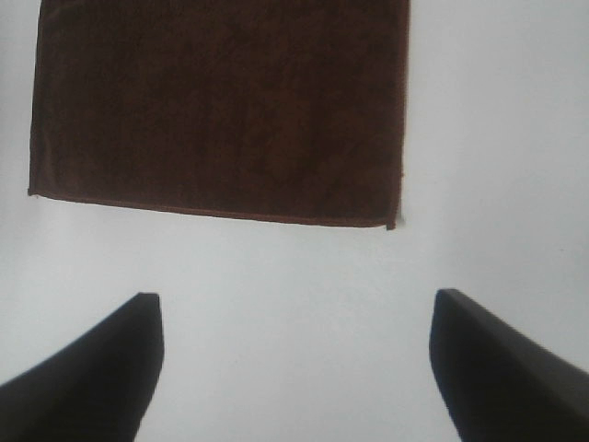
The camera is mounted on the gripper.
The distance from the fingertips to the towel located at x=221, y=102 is 23.9 centimeters.
